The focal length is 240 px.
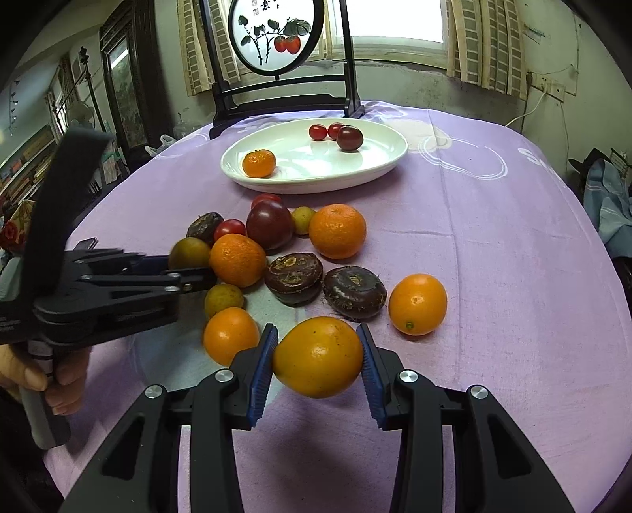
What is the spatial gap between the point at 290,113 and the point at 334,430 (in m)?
0.63

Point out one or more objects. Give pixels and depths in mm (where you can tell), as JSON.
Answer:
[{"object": "orange kumquat", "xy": [318, 357], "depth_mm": 90}, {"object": "black-framed round screen", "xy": [276, 35]}]

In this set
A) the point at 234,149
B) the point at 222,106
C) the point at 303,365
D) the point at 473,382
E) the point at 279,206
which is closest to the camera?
the point at 303,365

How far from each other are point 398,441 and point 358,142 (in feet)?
1.13

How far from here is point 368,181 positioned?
24.6 cm

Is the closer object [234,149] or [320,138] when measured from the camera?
[234,149]

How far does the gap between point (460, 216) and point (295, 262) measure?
176 mm

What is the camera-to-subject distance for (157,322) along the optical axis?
103mm

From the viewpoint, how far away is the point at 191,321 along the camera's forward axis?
17.1cm

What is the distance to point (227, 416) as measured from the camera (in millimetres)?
60

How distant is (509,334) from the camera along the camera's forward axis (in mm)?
129

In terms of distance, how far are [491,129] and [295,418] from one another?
0.63m

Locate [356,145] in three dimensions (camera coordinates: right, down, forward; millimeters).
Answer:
(56, -176, 312)

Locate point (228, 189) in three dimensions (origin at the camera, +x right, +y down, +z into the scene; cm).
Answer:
(-11.8, -10.6, 29.8)

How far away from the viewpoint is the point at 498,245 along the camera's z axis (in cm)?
18.3

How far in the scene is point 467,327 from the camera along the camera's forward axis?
0.14 metres

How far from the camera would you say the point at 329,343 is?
0.302ft

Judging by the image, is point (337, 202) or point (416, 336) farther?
point (337, 202)
